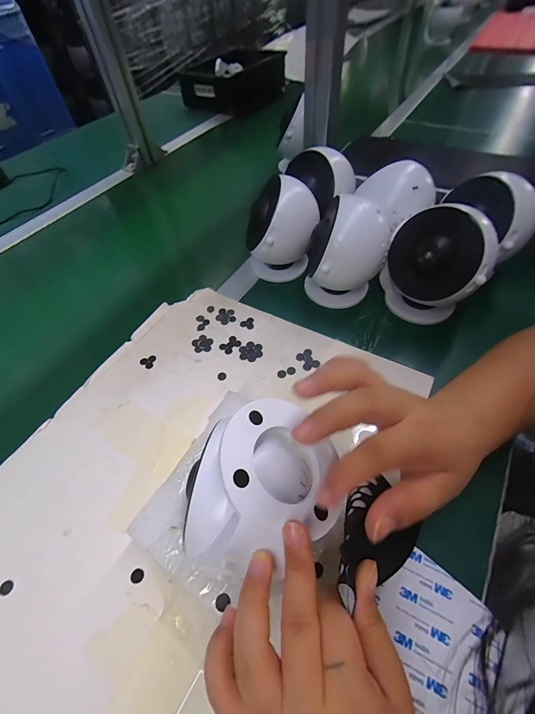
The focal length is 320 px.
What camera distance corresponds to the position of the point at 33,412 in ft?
3.289

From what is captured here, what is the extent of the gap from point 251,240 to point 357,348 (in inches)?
8.08

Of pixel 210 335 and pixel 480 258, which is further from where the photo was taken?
pixel 210 335

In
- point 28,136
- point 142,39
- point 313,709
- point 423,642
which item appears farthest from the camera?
point 142,39

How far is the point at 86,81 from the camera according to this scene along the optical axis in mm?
1075

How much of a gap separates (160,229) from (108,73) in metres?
0.374

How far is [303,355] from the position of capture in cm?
38.0

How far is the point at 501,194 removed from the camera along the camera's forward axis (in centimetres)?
37.7

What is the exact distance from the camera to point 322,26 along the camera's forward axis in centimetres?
40.3

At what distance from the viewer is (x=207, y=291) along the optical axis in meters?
0.450

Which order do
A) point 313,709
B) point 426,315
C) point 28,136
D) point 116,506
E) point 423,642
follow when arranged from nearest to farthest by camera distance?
point 313,709 → point 423,642 → point 116,506 → point 426,315 → point 28,136

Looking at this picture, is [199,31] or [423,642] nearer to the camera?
[423,642]

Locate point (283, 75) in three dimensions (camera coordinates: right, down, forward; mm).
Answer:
(52, -937, 1063)

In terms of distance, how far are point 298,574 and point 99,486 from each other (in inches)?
8.93

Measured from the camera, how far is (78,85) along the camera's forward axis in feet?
3.582

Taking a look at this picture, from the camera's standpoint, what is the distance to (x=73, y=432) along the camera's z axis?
1.102 ft

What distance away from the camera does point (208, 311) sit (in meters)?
0.431

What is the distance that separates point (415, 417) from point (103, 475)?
28.5 cm

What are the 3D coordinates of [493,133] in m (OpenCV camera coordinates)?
(0.502, -0.495, 0.707)

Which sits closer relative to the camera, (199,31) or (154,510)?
(154,510)

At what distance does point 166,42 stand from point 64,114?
1.839 feet

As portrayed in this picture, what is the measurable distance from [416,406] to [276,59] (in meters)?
1.321

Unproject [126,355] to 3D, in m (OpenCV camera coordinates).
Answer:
(-0.174, -0.002, 0.393)
